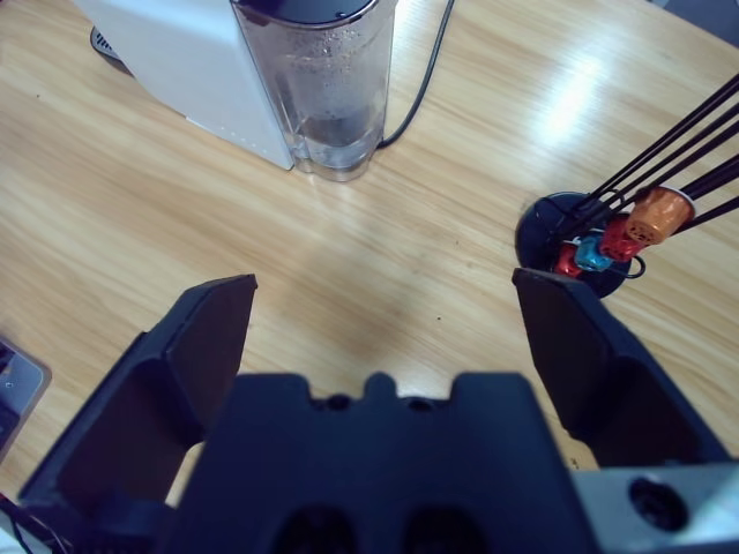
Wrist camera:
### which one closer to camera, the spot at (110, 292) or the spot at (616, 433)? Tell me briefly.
The spot at (616, 433) is nearer the lens.

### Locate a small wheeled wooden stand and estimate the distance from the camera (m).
I can't answer that: there isn't a small wheeled wooden stand in the photo.

